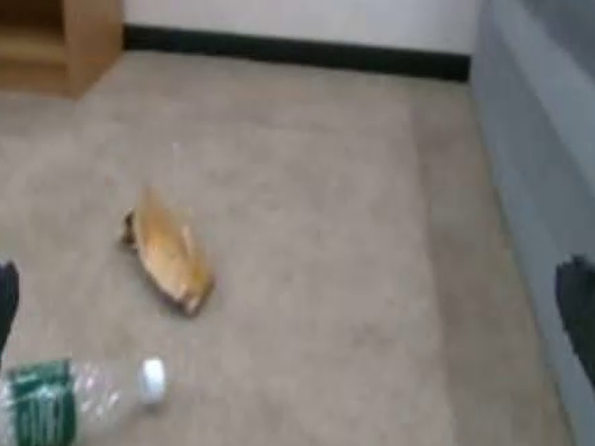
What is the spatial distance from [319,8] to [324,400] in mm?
1013

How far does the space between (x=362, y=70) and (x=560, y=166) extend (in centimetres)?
92.0

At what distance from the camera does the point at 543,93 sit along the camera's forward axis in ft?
2.659

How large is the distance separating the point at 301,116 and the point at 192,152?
27.1cm

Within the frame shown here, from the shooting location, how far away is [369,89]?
1510 mm

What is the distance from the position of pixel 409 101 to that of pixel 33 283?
2.947 feet

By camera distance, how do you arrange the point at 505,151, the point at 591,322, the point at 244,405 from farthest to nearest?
the point at 505,151 → the point at 244,405 → the point at 591,322

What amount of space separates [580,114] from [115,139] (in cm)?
80.2

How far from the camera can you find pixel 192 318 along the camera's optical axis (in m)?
0.787

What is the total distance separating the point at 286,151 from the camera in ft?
3.968

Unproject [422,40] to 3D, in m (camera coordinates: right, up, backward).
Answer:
(0.281, 0.311, -1.576)

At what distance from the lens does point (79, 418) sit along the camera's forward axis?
60.0 centimetres

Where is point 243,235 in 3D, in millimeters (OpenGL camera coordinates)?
(-81, -15, -958)

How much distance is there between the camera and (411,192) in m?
1.116

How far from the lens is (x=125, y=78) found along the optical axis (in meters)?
1.456

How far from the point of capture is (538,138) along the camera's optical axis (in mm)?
815

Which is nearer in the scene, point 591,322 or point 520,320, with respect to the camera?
point 591,322

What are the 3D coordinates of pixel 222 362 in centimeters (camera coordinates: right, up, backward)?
(-8.5, -11.7, -72.8)

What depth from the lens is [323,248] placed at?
94.9cm

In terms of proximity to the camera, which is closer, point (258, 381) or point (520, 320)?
point (258, 381)

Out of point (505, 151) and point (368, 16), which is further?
point (368, 16)

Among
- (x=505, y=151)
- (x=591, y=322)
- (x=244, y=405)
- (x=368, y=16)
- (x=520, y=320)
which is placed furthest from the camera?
(x=368, y=16)

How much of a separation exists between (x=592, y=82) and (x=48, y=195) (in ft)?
2.477
